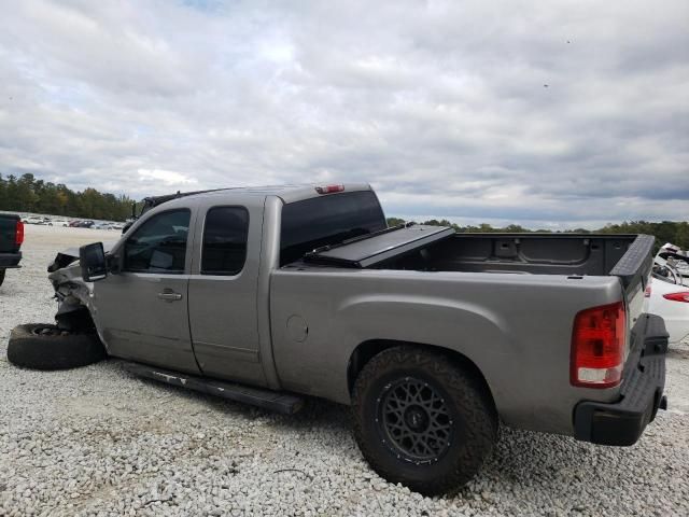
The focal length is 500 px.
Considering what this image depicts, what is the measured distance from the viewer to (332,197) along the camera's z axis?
4180 millimetres

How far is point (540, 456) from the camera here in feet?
11.0

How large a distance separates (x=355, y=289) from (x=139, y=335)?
2261mm

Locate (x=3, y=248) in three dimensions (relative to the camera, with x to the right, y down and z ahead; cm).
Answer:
(-604, -18, 886)

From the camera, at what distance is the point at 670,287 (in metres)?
6.77

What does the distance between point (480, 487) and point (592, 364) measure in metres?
1.05

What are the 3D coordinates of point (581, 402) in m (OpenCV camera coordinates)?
(1.15, 0.70, 2.43)

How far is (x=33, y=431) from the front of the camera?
347cm

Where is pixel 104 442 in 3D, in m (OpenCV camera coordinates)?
(-1.61, 1.24, 3.37)

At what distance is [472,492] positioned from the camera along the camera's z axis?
9.37 ft

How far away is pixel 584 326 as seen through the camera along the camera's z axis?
2.37 meters

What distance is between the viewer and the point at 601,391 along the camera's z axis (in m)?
2.40

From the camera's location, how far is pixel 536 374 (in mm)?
2502

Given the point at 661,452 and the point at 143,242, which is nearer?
the point at 661,452

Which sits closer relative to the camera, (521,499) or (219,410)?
(521,499)

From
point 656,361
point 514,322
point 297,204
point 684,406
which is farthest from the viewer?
point 684,406

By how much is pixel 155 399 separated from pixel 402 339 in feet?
8.06

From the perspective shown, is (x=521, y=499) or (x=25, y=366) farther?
(x=25, y=366)

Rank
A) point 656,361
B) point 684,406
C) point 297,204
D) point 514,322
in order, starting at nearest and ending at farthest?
point 514,322 < point 656,361 < point 297,204 < point 684,406

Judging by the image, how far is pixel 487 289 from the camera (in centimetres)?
260

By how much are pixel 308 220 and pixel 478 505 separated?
222 cm

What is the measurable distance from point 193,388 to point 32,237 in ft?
131

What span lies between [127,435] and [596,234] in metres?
3.95
